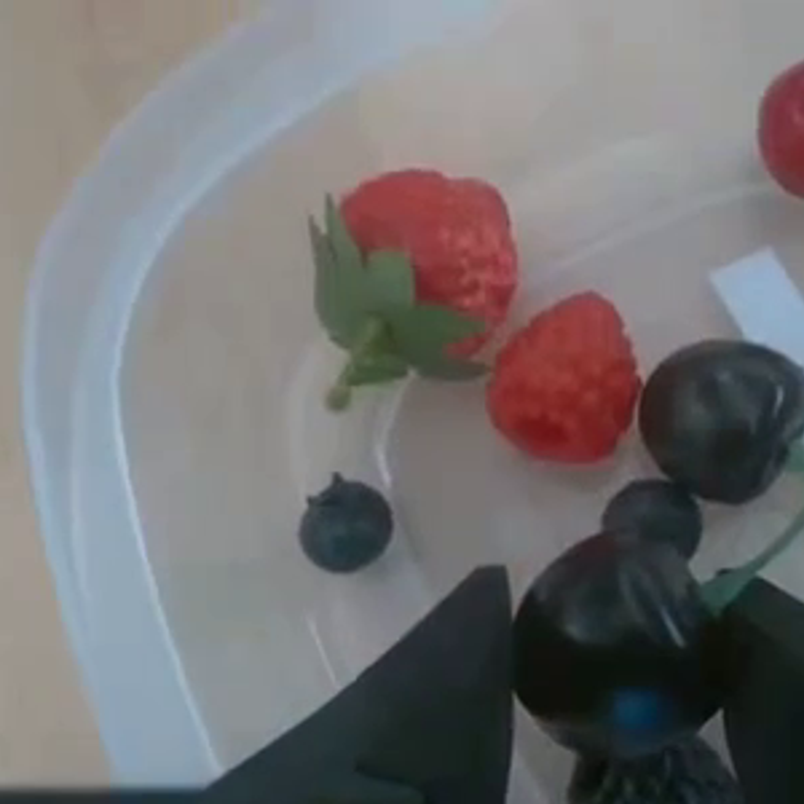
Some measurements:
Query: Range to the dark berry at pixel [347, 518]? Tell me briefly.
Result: Somewhere near 13.6 cm.
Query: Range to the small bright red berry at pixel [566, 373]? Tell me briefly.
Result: Somewhere near 13.0 cm.
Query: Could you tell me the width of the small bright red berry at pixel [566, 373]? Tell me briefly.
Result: The small bright red berry at pixel [566, 373]: about 2.4 cm.
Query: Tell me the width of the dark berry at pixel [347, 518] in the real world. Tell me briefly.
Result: 1.4 cm wide.
